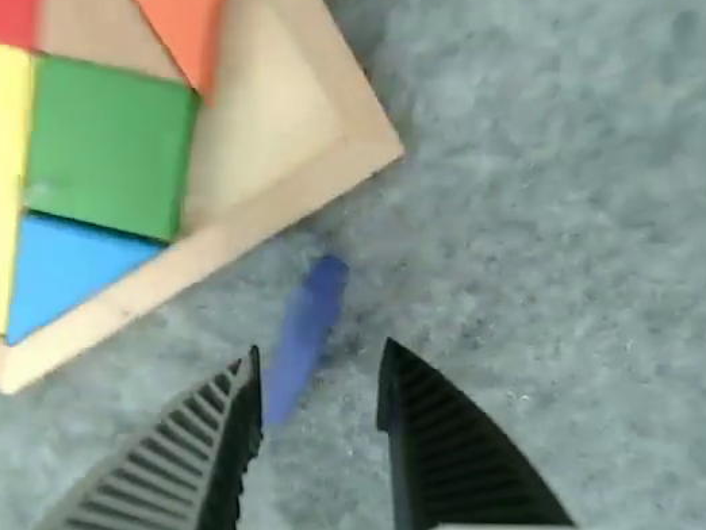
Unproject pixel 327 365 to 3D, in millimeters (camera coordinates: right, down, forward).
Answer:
(-7, 27, 164)

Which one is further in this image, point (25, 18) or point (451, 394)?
point (25, 18)

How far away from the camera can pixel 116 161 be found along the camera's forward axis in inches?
5.57

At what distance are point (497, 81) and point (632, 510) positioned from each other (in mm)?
124

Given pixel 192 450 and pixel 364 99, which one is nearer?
pixel 192 450

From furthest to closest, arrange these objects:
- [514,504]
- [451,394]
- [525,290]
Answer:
1. [525,290]
2. [451,394]
3. [514,504]

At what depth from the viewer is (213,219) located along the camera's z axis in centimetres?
14.8

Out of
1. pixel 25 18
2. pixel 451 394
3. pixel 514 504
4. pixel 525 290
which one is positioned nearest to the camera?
pixel 514 504

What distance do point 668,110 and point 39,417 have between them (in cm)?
18.1

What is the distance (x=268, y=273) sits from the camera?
0.519 feet

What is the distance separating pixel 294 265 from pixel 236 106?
42 millimetres

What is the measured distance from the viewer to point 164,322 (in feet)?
0.527

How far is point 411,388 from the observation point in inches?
4.51

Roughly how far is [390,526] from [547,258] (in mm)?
88

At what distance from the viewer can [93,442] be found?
0.552 ft

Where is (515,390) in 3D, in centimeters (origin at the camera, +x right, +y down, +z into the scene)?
(4.4, 3.4, 16.6)

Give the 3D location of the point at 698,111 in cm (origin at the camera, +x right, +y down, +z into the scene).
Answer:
(8.3, -3.7, 15.1)

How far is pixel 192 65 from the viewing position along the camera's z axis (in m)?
0.136

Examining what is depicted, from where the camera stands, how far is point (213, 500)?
0.289ft

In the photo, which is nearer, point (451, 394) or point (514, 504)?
point (514, 504)

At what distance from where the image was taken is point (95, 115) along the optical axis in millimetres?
139

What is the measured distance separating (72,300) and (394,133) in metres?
0.088

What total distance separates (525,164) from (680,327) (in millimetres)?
60
